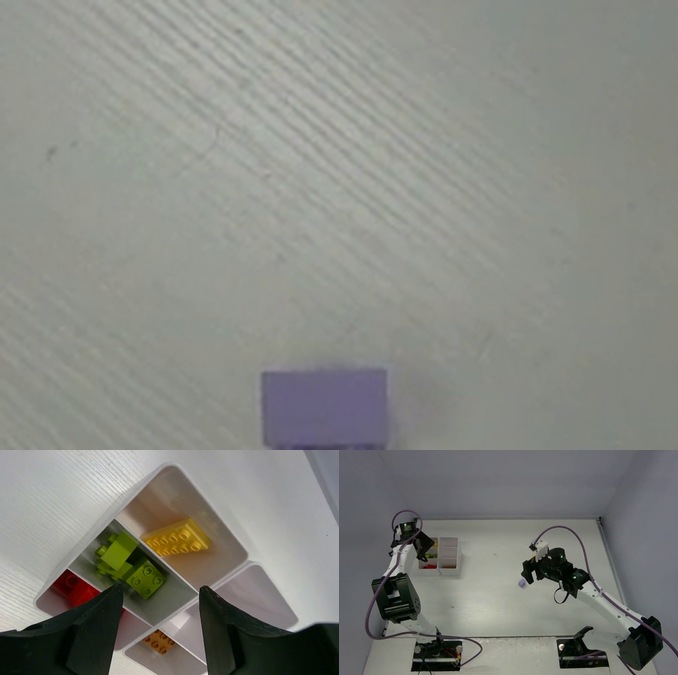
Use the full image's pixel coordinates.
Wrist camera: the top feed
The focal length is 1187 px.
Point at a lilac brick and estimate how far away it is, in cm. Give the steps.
Location: (325, 415)
Edges: (262, 417), (388, 417)
Apparent size = 388 - 262 = 126 px
Real size ≈ 3.1 cm
Distance from the camera = focal length × real size / apparent size = 1187 × 3.1 / 126 = 29.2 cm
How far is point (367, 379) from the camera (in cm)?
29.8
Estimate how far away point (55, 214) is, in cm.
34.4
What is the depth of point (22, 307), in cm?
33.9
